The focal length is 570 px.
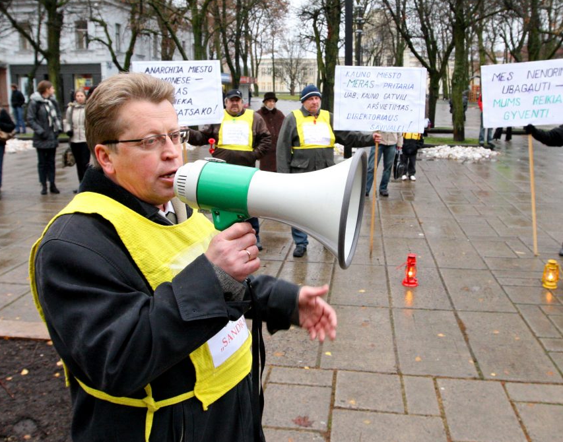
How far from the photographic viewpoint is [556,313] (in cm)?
483

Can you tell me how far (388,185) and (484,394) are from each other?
25.8 ft

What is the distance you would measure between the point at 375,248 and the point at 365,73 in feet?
6.87

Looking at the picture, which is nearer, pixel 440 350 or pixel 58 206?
pixel 440 350

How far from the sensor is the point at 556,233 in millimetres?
7552

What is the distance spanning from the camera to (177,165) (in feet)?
4.96

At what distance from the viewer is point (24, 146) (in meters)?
17.8

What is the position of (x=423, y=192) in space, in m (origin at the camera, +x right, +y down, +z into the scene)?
(2.61, -0.52, 10.47)

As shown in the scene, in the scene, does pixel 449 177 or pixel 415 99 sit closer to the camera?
pixel 415 99

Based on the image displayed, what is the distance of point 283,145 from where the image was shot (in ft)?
21.4

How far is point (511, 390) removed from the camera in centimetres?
359

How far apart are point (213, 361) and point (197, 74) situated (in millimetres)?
5925

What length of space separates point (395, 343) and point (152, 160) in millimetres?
3225

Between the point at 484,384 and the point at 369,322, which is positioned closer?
the point at 484,384

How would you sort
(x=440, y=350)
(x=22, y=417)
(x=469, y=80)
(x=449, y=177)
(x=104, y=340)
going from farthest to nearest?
(x=469, y=80) → (x=449, y=177) → (x=440, y=350) → (x=22, y=417) → (x=104, y=340)

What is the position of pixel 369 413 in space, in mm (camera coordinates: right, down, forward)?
(514, 1130, 3320)

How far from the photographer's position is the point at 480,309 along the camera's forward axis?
16.1ft

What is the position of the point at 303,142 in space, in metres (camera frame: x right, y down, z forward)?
(0.25, -0.90, 6.47)

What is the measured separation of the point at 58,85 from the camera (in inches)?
858

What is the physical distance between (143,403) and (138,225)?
0.44 meters

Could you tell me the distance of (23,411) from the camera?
3.22 metres

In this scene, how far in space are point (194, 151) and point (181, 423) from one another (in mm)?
15544

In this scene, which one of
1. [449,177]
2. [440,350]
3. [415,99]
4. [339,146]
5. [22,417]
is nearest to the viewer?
[22,417]
